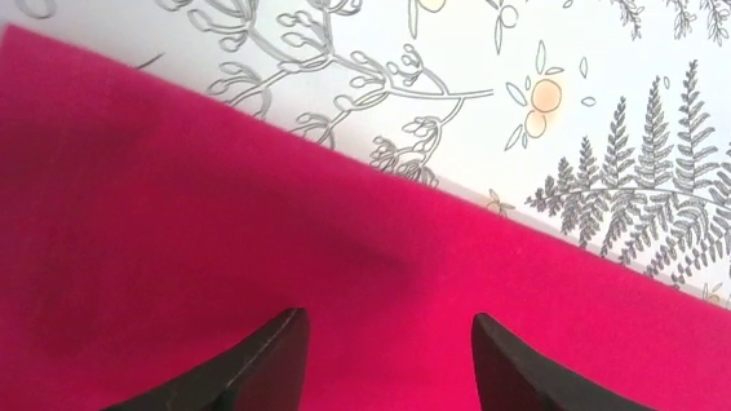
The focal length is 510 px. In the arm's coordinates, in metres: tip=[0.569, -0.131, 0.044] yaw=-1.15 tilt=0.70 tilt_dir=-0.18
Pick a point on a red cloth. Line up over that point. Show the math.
Red cloth: pixel (158, 220)
Where the gripper would land: (358, 296)
Offset right in the image: about -0.057 m
Offset up in the image: about 0.031 m
Image right, in the arm's axes = (cos(yaw), sin(yaw)) = (cos(-1.15), sin(-1.15)) = (0.408, -0.913)
Image up, in the arm's axes = (-sin(yaw), cos(yaw)) = (0.913, 0.408)
Move = offset right * image right + offset up * image up = -0.057 * (0.408, -0.913) + 0.031 * (0.913, 0.408) = (0.005, 0.065) m
Target = tip + move = (0.569, -0.131) + (0.005, 0.065) = (0.574, -0.066) m
Length of the move = sqrt(0.005^2 + 0.065^2) = 0.065 m
Already lined up (within 0.02 m)? 0.065 >= 0.02, so no
